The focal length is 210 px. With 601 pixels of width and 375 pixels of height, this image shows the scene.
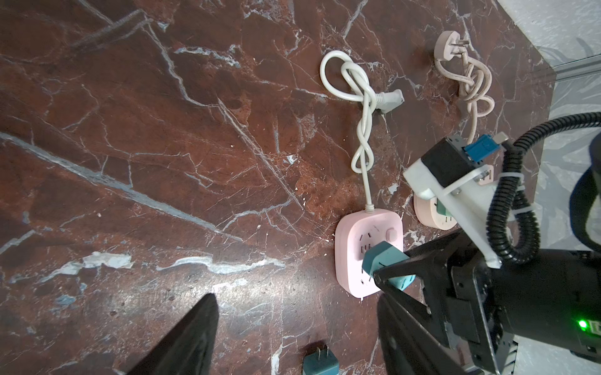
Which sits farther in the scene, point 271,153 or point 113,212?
point 271,153

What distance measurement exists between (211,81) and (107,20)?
7.9cm

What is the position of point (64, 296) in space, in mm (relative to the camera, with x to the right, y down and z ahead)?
(-184, 80, 164)

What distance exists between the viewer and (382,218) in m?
0.272

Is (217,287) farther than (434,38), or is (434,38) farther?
(434,38)

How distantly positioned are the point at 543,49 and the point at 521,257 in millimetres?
719

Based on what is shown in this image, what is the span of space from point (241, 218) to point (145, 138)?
0.351 ft

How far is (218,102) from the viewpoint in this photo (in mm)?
202

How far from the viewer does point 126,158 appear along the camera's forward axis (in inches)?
6.85

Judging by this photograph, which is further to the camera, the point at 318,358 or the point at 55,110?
the point at 318,358

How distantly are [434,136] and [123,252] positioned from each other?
43.8cm

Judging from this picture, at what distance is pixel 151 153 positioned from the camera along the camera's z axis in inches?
7.14

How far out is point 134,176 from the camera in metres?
0.177

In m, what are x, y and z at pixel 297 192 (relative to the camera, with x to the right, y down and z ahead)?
(-0.002, 0.006, 0.248)

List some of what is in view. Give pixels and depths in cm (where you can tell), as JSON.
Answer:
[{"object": "white cord", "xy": [364, 107]}, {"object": "beige round socket", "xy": [429, 214], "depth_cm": 32.4}]

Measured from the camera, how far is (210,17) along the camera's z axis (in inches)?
7.57

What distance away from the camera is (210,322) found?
87 mm

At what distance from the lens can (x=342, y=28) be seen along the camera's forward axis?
0.255 meters
